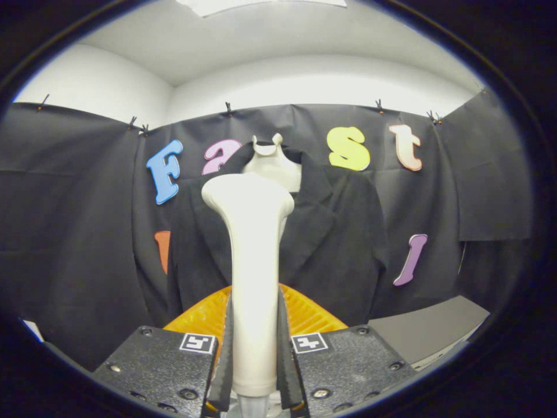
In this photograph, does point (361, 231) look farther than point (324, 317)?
Yes

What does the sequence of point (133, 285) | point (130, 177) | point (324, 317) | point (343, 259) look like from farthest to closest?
point (130, 177) → point (133, 285) → point (343, 259) → point (324, 317)

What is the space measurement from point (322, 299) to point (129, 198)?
39.80 inches

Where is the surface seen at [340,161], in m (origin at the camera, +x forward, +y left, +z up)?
(0.770, -0.279, 0.240)

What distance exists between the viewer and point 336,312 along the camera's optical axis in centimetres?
26.2

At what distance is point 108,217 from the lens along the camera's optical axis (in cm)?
61.5

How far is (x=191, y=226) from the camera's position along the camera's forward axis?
317mm

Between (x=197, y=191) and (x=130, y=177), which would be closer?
(x=197, y=191)

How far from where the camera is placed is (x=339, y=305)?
0.866 feet

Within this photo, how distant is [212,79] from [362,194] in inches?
73.21

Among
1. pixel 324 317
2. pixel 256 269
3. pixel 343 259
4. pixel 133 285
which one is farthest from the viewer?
pixel 133 285

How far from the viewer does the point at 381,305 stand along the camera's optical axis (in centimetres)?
68.6

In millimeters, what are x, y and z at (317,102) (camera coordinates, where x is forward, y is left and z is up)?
(876, -237, 687)

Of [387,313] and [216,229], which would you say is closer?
[216,229]

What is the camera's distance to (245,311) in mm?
97

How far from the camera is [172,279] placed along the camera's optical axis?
1.049 feet

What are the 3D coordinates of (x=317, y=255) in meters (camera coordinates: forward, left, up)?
(0.289, -0.064, -0.085)

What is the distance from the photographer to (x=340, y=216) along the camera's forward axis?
0.303m

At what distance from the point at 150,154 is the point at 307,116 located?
0.897m

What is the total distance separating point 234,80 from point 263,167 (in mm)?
1470

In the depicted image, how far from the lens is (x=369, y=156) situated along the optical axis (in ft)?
2.462

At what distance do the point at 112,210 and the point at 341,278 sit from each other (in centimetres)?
98.6
